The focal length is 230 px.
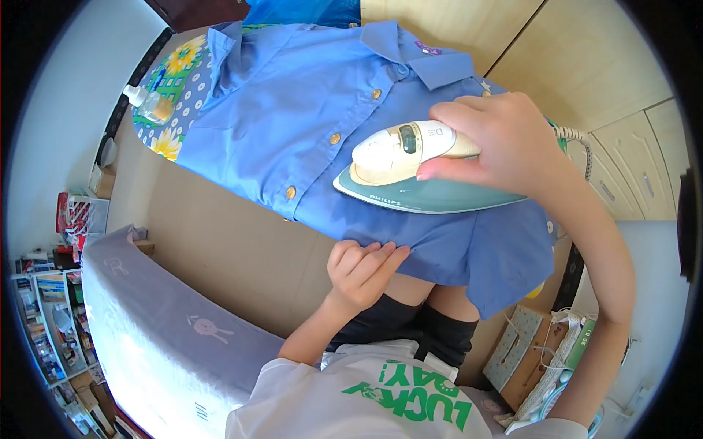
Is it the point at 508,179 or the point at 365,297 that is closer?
the point at 508,179

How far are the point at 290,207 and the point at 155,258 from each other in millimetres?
1125

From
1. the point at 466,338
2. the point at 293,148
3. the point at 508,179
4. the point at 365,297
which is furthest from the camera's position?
the point at 466,338

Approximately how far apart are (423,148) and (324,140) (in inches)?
5.72

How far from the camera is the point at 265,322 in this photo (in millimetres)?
814

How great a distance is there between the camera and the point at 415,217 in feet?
0.833

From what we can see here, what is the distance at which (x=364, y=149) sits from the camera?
168mm

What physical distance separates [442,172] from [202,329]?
699 millimetres

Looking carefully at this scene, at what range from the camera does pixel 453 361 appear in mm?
374

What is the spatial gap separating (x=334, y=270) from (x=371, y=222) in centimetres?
6.9

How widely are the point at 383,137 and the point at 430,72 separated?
17.8cm

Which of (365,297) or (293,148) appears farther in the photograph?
(293,148)

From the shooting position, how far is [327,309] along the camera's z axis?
0.303 m

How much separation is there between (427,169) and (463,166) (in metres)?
0.027

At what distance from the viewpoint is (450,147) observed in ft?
0.483

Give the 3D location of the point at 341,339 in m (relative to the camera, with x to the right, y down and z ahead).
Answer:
(-0.019, 0.235, 0.420)

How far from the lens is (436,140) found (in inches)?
5.76

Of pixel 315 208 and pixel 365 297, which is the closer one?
pixel 365 297

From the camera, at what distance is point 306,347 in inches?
12.83

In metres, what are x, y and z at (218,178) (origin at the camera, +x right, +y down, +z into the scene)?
(-0.181, -0.063, 0.264)

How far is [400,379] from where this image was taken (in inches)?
10.46

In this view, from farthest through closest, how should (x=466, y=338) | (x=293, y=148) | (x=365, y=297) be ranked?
(x=466, y=338), (x=293, y=148), (x=365, y=297)

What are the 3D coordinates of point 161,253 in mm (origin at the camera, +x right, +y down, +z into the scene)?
(-951, 145, 824)
